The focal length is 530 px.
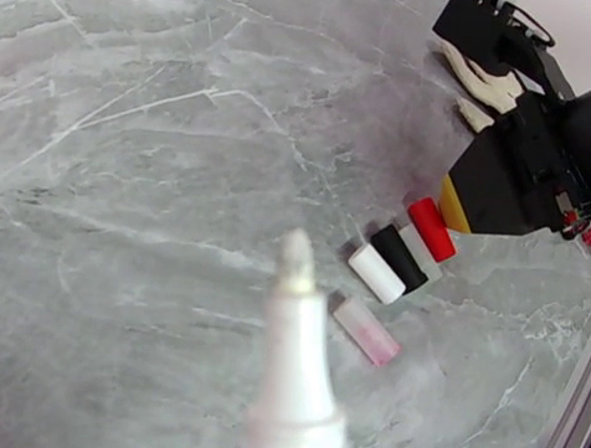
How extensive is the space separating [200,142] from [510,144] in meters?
0.163

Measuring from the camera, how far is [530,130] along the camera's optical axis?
227mm

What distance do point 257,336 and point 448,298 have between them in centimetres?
13.1

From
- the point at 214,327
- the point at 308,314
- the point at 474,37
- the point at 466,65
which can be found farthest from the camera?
the point at 466,65

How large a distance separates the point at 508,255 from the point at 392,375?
0.151 metres

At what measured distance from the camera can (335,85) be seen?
1.101 feet

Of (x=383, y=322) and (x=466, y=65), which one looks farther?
(x=466, y=65)

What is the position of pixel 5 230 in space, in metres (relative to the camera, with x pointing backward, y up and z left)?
(-0.196, 0.001, 0.123)

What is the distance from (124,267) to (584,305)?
1.188ft

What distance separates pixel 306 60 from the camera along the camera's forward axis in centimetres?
33.3

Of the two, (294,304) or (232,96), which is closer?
(294,304)

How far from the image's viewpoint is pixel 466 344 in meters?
0.295

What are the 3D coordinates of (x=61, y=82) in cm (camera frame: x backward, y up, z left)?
(-23.8, 7.5, 11.8)

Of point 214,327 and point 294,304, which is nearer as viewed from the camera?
point 294,304

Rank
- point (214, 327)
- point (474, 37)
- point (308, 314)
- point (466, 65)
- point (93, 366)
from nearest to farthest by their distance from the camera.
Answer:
point (308, 314)
point (93, 366)
point (214, 327)
point (474, 37)
point (466, 65)

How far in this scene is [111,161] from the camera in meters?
0.234

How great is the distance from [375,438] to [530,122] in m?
0.171

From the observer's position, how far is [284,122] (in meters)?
0.298

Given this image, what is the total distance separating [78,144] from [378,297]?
6.72 inches

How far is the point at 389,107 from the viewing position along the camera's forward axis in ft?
1.163

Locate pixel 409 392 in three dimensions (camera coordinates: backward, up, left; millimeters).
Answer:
(-260, -88, -60)

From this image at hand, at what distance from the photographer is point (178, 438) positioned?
0.195 metres

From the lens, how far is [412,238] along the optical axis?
291mm
